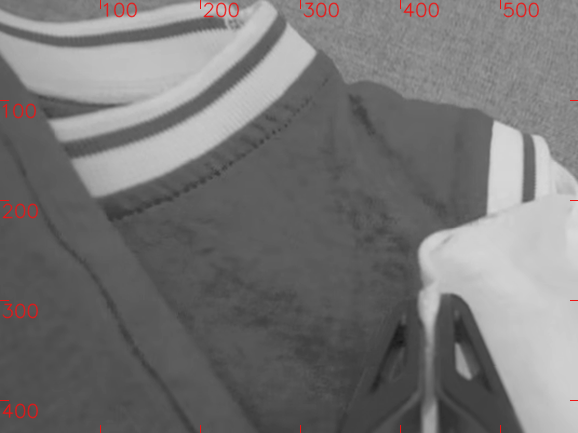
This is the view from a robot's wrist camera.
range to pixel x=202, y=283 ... 118 mm
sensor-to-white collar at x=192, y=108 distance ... 134 mm
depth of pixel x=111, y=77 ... 147 mm
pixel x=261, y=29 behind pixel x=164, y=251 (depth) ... 22 mm
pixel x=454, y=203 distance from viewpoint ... 125 mm
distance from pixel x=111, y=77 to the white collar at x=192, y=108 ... 27 mm
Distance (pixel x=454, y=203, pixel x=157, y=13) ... 94 mm
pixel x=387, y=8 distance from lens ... 174 mm
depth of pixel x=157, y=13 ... 157 mm
